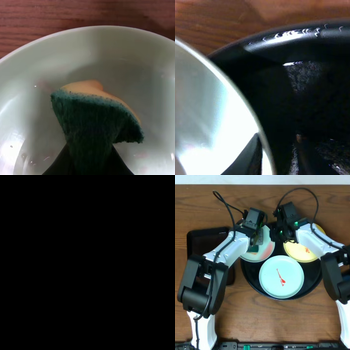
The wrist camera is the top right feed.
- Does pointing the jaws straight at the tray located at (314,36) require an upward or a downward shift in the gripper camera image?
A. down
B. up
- B
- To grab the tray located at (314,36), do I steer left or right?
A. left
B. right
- B
